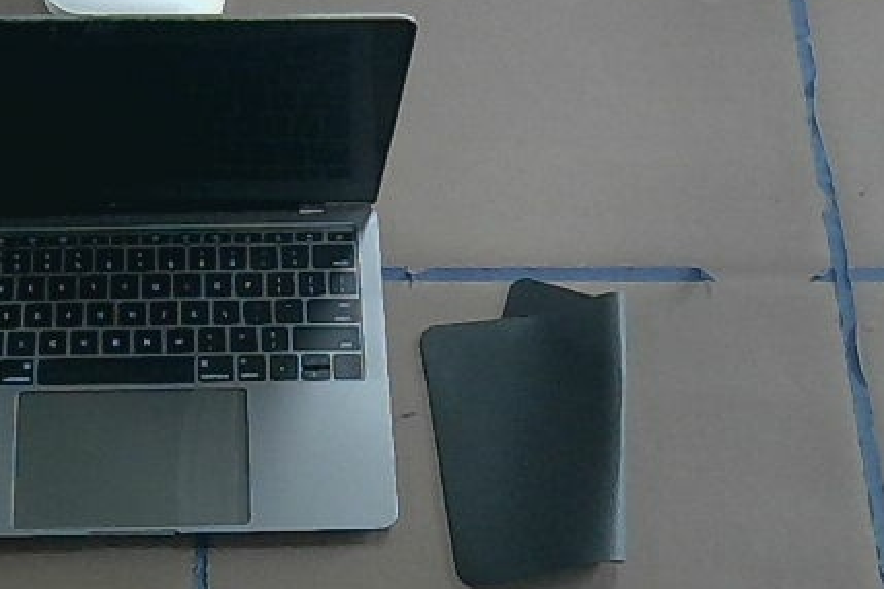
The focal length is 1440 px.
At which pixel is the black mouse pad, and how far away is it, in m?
(530, 398), 0.862 m
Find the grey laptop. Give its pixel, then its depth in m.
(130, 283), 0.890 m
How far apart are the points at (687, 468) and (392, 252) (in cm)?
22.1
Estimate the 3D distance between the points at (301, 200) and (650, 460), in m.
0.265
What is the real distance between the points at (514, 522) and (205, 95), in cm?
33.6
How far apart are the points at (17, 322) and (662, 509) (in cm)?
40.0
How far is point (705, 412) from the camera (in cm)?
86.6
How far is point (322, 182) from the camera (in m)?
0.904
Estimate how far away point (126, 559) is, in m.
0.831
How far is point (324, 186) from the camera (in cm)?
90.3
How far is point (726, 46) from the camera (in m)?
0.967
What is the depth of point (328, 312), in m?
0.883
